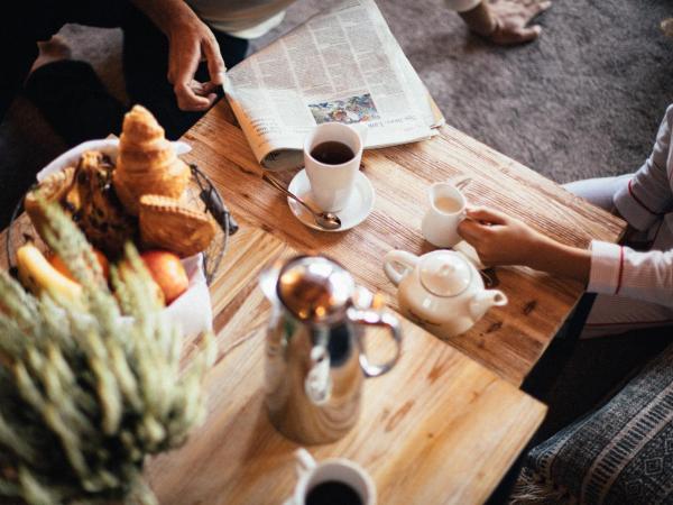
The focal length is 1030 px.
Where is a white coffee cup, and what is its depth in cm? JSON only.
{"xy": [335, 174], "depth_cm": 157.7}
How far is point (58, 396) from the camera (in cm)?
106.5
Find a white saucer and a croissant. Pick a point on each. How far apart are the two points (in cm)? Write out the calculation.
White saucer: at (346, 213), depth ~ 168.1 cm
Croissant: at (147, 162), depth ~ 134.8 cm
Offset in the image plane ~ 27.0 cm
Depth offset = 168.1 - 134.8 = 33.3 cm
Straight-line distance = sqrt(offset in the image plane**2 + depth offset**2) = sqrt(27.0**2 + 33.3**2) = 42.9 cm
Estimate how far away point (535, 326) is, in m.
1.58
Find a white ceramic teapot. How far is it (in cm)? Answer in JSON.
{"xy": [440, 290], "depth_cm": 147.2}
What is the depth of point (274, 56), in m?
1.87
